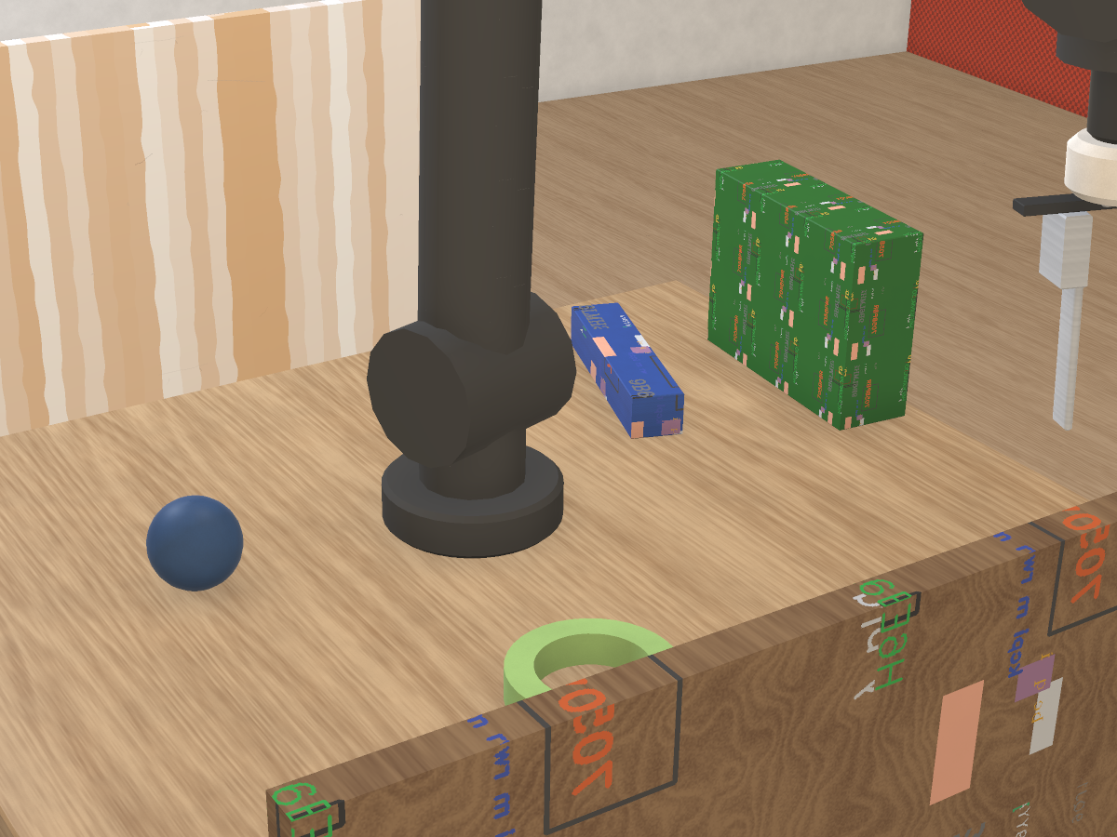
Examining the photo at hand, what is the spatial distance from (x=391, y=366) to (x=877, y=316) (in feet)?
1.404

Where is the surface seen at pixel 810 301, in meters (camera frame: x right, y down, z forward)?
(0.210, -0.097, 1.573)

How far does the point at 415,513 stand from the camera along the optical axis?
1.364 metres

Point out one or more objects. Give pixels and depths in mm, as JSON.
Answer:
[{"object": "ball", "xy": [195, 543], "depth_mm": 1283}]

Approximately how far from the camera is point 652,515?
1432 millimetres

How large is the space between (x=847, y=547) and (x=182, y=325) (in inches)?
33.58

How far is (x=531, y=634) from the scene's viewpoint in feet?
4.044

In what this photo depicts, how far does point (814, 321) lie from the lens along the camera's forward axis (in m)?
1.573

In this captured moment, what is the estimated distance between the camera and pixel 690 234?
408.4cm

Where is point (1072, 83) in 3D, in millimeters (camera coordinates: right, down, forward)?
(1350, -881, 4953)

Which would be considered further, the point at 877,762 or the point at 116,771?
the point at 116,771

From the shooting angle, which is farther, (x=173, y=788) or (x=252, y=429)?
(x=252, y=429)

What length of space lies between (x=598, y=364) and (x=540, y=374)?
283 mm

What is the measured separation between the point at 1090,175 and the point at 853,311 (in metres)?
0.561

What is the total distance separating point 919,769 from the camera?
82.6 cm

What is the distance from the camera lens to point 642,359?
1.604 metres

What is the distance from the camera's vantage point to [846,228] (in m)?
1.533

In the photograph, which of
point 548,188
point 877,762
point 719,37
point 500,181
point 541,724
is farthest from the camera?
point 719,37
